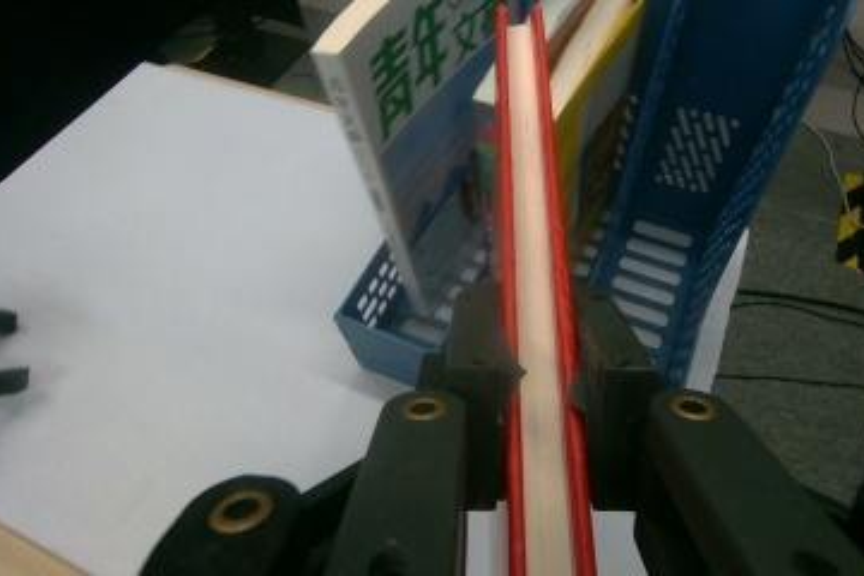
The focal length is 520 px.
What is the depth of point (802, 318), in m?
1.166
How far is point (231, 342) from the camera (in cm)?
47.8
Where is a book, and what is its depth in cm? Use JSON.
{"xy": [550, 548], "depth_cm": 7.6}
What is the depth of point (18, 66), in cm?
122.2
